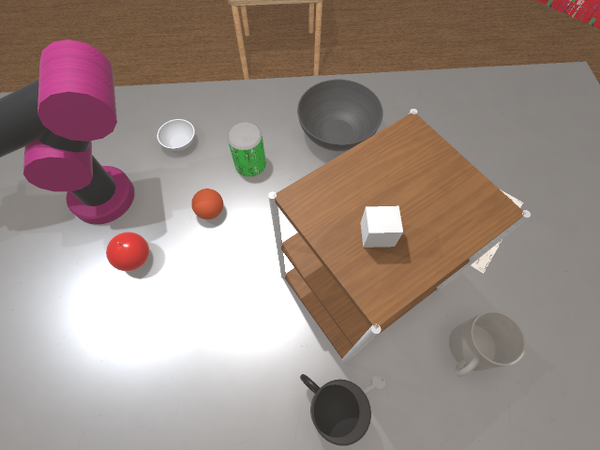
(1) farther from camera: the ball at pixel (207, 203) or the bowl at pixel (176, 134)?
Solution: bowl
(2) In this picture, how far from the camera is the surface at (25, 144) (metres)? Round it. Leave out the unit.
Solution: 0.64
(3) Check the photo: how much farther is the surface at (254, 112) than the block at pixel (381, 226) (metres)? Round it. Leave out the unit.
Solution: 0.55
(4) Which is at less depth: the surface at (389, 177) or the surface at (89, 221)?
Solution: surface at (389, 177)
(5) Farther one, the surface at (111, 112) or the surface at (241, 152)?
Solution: surface at (241, 152)
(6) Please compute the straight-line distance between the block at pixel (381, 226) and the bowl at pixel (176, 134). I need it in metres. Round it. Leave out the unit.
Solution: 0.69
